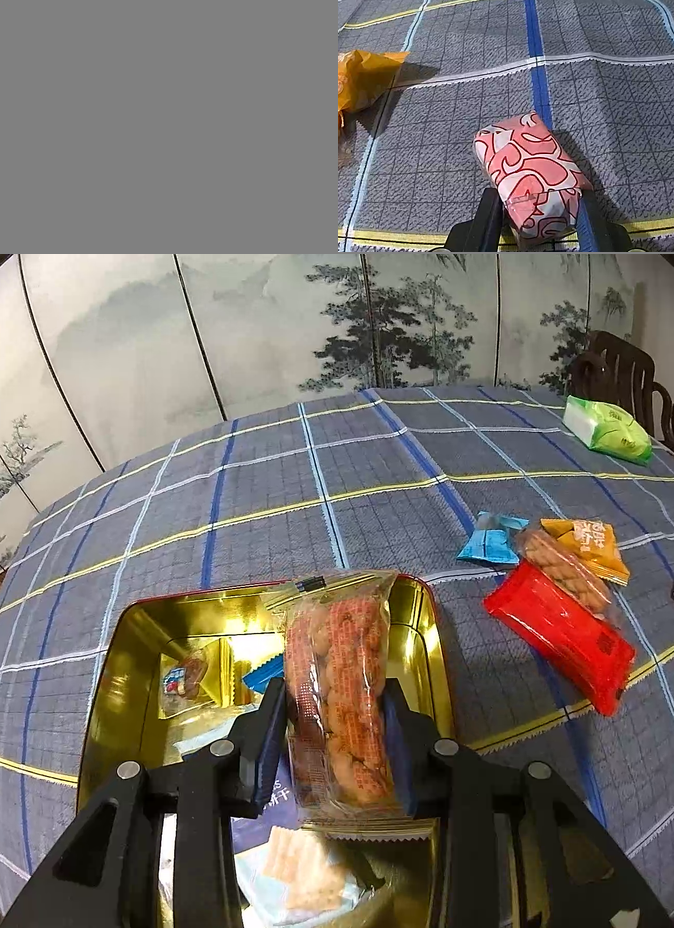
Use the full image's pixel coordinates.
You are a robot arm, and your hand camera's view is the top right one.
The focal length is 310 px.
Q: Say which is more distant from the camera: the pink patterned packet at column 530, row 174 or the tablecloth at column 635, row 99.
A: The tablecloth
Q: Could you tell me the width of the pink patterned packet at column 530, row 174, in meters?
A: 0.032 meters
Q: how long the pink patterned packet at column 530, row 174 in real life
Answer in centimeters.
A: 5.7 centimeters
